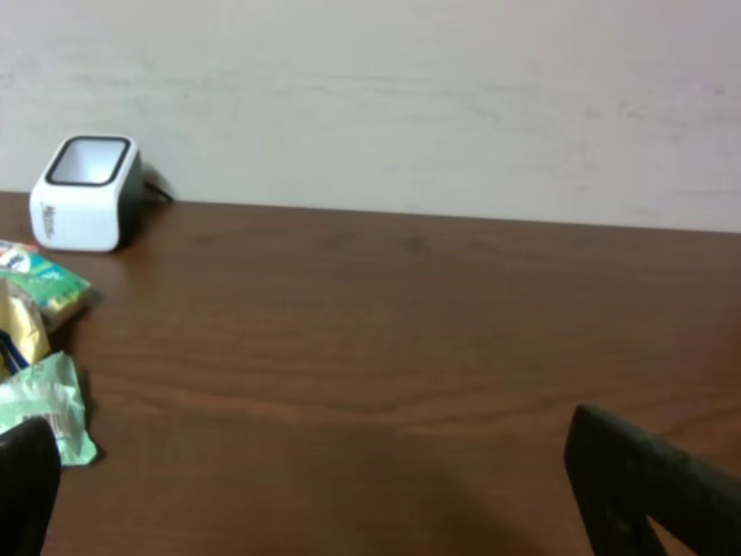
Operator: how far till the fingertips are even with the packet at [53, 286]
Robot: 27.9cm
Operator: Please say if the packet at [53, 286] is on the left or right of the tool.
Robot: left
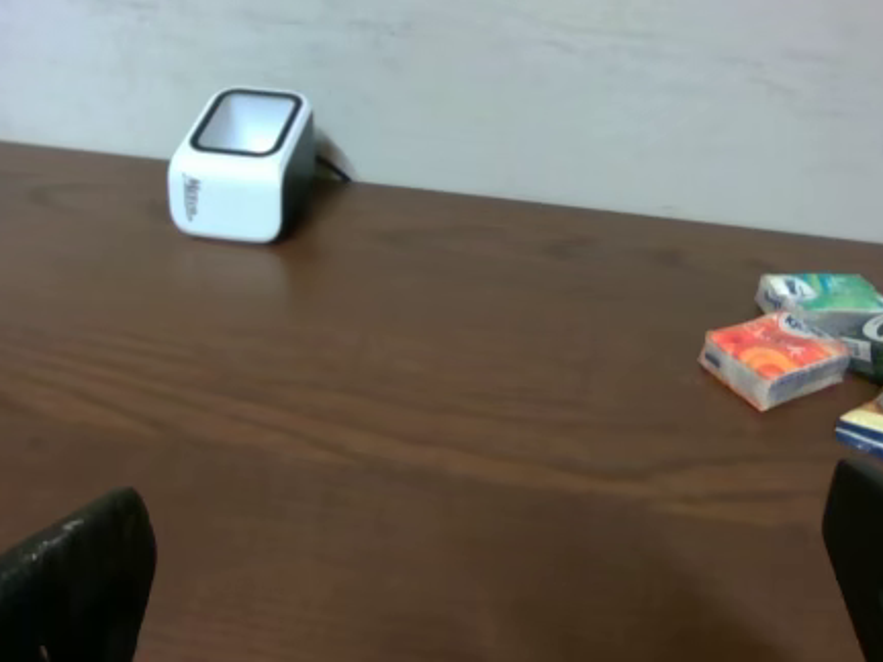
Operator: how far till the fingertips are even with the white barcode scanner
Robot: 40.2cm
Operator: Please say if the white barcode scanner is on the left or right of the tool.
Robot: left
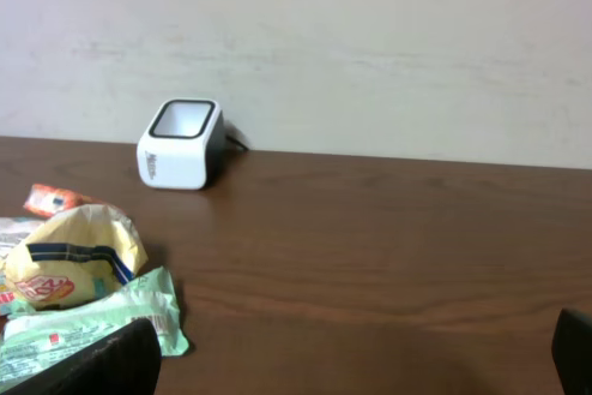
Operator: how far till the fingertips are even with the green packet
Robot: 12.5cm
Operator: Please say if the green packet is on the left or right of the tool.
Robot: left
